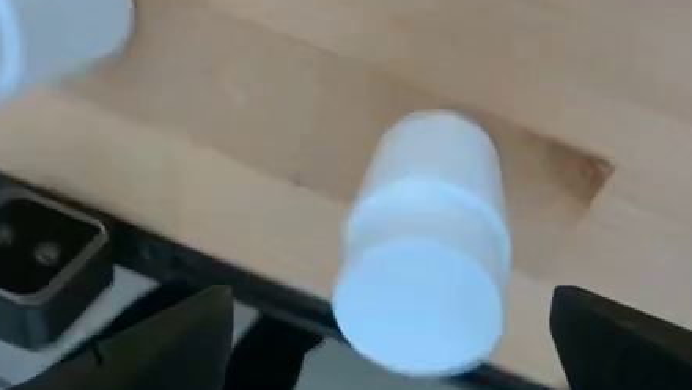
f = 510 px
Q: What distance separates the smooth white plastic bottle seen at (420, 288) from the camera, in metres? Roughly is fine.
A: 0.11
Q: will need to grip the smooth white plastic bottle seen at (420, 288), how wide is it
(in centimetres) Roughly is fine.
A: 4
